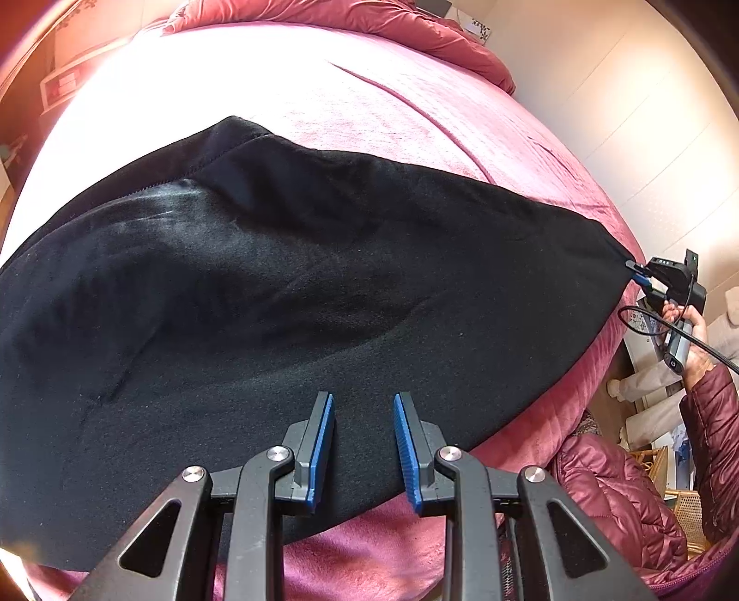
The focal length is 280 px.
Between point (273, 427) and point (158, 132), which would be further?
point (158, 132)

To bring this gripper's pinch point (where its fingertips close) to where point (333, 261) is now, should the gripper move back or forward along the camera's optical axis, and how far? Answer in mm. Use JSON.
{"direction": "forward", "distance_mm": 31}

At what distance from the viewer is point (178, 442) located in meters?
0.101

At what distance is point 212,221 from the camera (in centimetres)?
14.2

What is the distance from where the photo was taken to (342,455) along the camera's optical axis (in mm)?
118

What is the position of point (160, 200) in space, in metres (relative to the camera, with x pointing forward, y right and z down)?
(0.132, -0.127, -0.076)

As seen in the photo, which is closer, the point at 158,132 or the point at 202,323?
the point at 202,323

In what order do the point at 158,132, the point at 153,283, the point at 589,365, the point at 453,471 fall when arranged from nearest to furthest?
the point at 453,471 → the point at 153,283 → the point at 158,132 → the point at 589,365

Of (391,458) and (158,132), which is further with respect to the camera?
(158,132)

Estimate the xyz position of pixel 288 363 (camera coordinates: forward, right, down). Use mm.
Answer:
(136, -36, 20)

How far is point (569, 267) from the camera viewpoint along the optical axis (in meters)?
0.234

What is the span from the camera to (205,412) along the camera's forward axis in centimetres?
11.2

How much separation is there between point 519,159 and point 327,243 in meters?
0.446

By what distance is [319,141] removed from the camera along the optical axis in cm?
21.5

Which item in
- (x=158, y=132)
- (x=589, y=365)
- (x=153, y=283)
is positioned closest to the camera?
(x=153, y=283)

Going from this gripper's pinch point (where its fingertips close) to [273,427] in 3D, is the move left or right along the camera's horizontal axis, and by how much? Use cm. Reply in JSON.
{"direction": "left", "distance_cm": 4.0}

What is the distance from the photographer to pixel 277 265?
0.485ft

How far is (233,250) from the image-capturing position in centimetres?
14.1

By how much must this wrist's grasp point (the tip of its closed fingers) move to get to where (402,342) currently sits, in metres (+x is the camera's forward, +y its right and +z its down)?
(0.026, 0.023, -0.024)

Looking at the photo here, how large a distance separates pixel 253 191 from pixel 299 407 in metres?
0.129

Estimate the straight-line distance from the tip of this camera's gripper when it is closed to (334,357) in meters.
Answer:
0.025

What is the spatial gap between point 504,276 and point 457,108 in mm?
420

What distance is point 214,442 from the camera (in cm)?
10.7

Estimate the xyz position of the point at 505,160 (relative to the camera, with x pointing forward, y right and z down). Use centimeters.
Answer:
(34.9, 22.5, -25.4)

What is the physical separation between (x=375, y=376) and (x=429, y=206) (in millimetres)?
134

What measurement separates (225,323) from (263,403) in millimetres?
45

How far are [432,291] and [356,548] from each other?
0.157 metres
